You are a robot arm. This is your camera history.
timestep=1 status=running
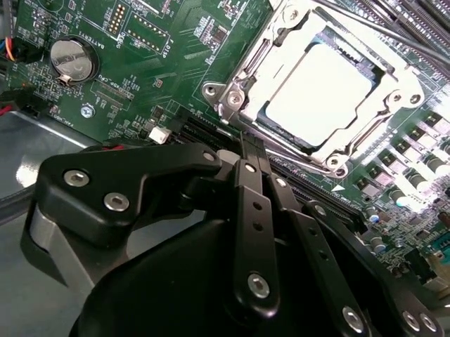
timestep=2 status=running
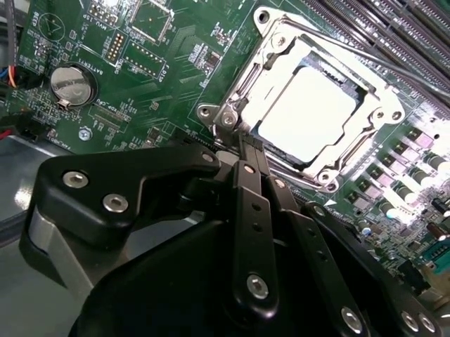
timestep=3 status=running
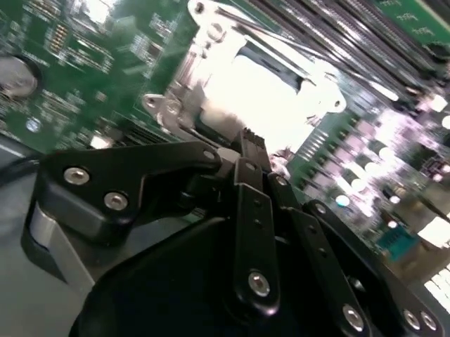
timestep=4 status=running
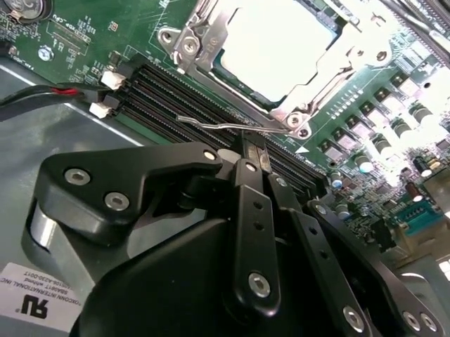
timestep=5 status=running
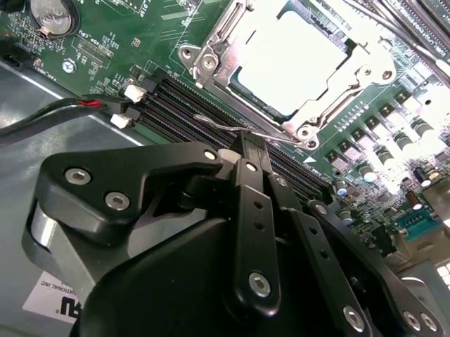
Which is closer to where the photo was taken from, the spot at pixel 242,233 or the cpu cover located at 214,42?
the spot at pixel 242,233
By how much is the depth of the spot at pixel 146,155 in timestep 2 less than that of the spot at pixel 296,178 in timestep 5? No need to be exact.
10 cm
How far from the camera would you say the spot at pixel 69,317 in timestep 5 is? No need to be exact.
10 cm
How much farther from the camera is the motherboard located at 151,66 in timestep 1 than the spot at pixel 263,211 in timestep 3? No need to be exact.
5 cm
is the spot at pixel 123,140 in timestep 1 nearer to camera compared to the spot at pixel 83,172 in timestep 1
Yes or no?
no
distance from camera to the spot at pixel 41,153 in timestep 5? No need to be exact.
13 cm
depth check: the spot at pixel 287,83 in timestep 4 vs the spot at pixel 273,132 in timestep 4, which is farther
the spot at pixel 273,132 in timestep 4
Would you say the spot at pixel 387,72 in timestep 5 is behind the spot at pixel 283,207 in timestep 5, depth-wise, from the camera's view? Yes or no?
yes
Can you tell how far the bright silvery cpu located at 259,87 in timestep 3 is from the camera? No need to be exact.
15 cm
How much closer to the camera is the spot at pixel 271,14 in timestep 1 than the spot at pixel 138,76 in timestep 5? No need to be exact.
3 cm
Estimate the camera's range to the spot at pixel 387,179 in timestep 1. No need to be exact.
17 cm
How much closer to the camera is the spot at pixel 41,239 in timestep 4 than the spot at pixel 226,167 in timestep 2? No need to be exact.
5 cm
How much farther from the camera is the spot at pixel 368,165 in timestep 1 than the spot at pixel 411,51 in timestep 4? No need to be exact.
3 cm
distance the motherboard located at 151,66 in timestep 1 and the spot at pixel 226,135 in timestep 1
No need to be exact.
5 cm
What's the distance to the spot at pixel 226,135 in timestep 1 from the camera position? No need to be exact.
16 cm
